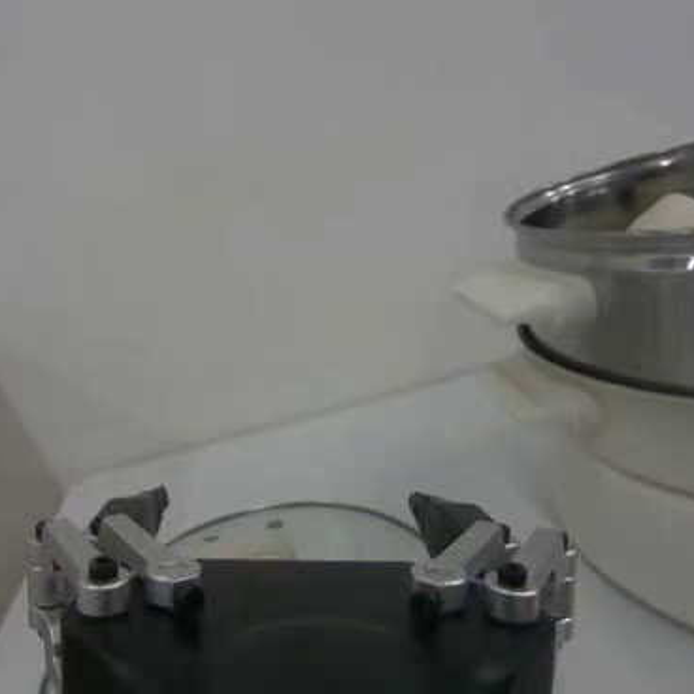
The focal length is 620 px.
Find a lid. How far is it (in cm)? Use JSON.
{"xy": [312, 530], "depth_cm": 49.1}
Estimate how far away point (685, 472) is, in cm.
28.9
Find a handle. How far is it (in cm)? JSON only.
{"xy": [517, 293], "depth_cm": 31.7}
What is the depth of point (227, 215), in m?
0.63
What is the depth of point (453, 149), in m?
0.61
